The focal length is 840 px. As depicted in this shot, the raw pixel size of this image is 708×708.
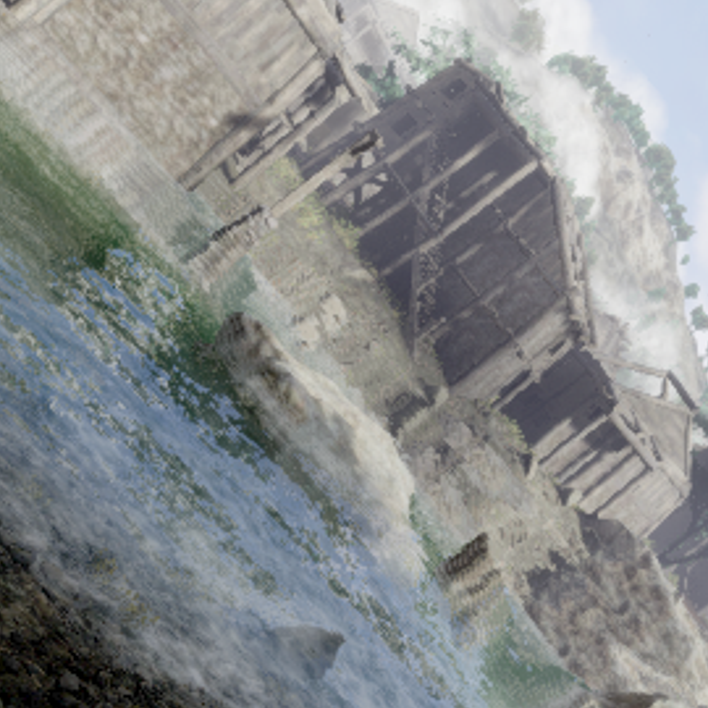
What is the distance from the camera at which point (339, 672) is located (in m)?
11.7

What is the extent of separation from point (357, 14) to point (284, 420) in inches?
2577

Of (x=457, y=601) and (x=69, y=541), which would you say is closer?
(x=69, y=541)

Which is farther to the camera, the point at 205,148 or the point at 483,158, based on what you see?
the point at 483,158

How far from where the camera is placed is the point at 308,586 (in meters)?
14.0

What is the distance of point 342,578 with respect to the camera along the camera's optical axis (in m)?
15.6

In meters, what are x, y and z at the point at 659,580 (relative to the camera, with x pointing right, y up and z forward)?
(14.45, -10.74, 37.06)

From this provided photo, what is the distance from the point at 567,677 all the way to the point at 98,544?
14970mm

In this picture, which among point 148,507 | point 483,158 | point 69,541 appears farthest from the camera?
point 483,158

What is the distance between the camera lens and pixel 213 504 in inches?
521

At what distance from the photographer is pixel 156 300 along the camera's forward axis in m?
19.1

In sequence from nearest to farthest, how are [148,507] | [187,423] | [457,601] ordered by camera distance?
[148,507], [187,423], [457,601]

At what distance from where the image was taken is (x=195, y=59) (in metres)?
24.0

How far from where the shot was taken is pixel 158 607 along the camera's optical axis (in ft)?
28.0

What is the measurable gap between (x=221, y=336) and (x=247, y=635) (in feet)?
28.9

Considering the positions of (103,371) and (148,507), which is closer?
(148,507)

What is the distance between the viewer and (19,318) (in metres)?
12.7

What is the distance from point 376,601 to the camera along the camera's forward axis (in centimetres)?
1651

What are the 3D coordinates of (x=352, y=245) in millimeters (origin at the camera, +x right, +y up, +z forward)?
(186, 4327, 35987)

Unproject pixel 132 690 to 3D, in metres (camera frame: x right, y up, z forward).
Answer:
(-1.66, -2.60, 6.58)

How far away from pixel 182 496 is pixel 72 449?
7.69 ft

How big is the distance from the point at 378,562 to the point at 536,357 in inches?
897

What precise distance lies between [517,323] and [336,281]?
808cm
